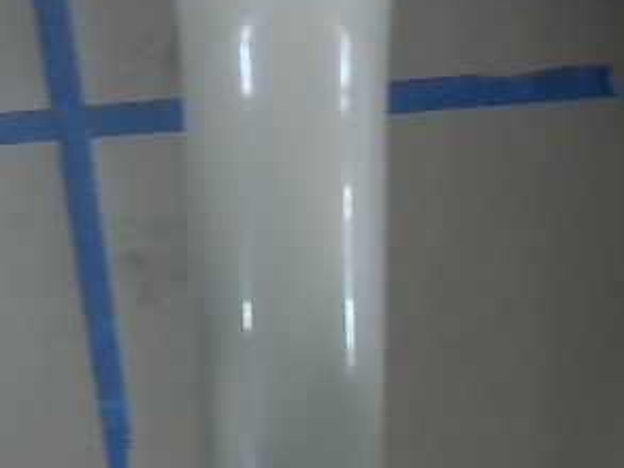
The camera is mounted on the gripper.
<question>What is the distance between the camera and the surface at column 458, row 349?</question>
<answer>The distance from the camera to the surface at column 458, row 349 comes out to 0.332 m.</answer>
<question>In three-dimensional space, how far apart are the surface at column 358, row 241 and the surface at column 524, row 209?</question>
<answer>The distance from the surface at column 358, row 241 to the surface at column 524, row 209 is 0.195 m.</answer>
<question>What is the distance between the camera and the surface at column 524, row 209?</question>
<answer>The surface at column 524, row 209 has a depth from the camera of 0.309 m.</answer>
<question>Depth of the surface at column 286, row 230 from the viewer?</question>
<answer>The distance from the camera to the surface at column 286, row 230 comes out to 0.119 m.</answer>
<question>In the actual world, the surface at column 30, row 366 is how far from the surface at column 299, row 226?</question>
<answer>A straight line from the surface at column 30, row 366 to the surface at column 299, row 226 would be 0.226 m long.</answer>
